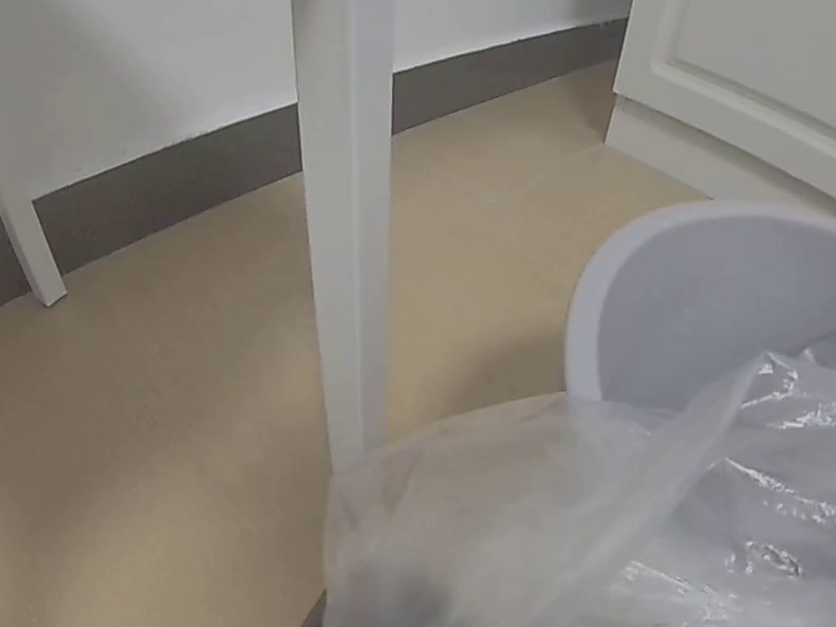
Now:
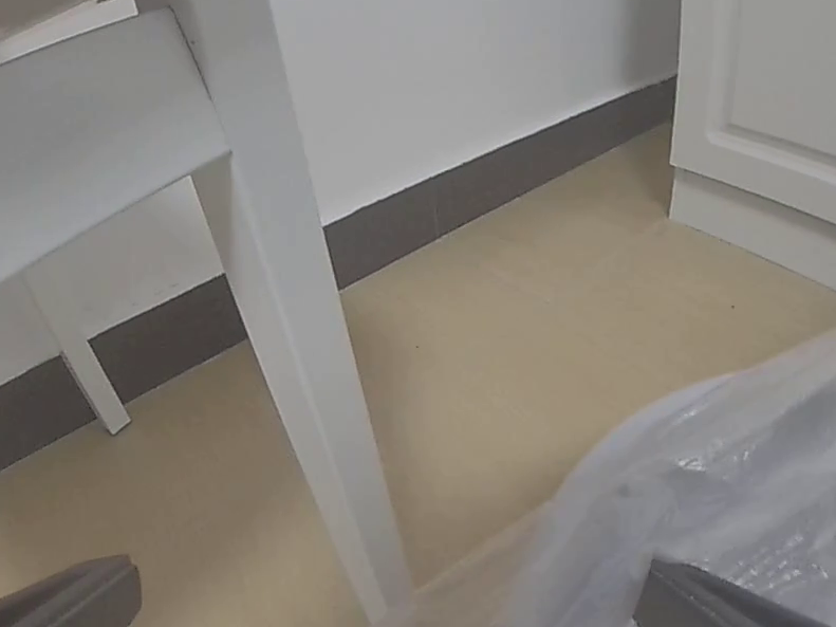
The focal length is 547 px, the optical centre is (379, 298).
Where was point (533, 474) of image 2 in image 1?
[483, 350]
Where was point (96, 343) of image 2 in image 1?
[41, 205]
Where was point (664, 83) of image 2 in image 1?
[609, 22]
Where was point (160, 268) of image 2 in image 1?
[111, 132]
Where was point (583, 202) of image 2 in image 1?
[525, 122]
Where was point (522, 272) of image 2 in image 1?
[467, 175]
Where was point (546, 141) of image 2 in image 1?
[495, 60]
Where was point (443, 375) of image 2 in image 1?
[392, 259]
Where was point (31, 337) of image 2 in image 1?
out of view
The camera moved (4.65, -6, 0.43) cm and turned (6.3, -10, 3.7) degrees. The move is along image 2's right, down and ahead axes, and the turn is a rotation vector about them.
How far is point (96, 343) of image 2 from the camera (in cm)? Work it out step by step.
Same point in image 1: (41, 205)
Lens distortion: too large to triangulate
Depth ≈ 53.0 cm
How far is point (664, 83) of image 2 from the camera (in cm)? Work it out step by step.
Same point in image 1: (609, 22)
Lens distortion: too large to triangulate
Depth ≈ 94.1 cm
